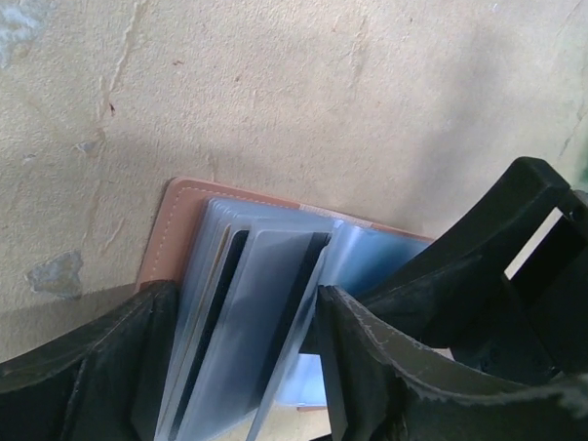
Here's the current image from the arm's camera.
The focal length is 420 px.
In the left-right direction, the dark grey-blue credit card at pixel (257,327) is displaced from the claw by 0.4 centimetres right.
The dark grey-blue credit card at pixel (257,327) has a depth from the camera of 16.7 centimetres.
